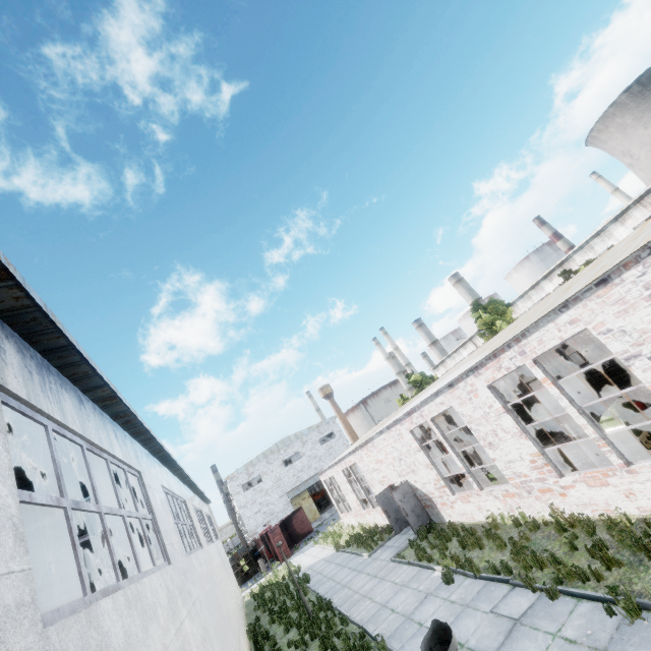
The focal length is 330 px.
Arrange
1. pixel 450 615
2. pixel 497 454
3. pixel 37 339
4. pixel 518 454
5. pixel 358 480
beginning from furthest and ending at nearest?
pixel 358 480
pixel 497 454
pixel 518 454
pixel 450 615
pixel 37 339

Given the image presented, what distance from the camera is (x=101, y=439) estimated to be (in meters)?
5.59

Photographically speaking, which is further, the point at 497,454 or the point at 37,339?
the point at 497,454

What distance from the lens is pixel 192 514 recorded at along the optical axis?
48.8 ft

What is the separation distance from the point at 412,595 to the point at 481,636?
13.5 ft

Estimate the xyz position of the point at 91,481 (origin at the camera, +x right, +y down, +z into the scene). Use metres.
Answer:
(-3.33, 2.22, 4.62)

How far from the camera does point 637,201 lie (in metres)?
30.8

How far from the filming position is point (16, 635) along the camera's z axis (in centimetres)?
207

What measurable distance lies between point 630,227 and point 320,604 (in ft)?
135

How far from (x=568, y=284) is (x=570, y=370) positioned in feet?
39.8

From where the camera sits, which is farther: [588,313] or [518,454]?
[518,454]

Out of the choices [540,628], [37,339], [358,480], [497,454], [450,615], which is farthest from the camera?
[358,480]

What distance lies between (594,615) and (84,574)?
28.3 feet

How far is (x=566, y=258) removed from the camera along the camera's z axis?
3744cm

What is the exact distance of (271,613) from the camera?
16969 mm

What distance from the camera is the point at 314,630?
40.8 ft

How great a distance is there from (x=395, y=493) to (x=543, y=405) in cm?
1035

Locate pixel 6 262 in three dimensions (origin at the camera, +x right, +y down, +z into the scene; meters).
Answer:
(-3.18, -0.62, 3.25)

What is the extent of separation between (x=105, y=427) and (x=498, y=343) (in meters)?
10.8

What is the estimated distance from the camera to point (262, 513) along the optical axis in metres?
44.4

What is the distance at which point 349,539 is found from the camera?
2284cm

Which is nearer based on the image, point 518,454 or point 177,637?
point 177,637

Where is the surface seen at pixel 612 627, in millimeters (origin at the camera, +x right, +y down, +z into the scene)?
(5090, 5342, 5766)
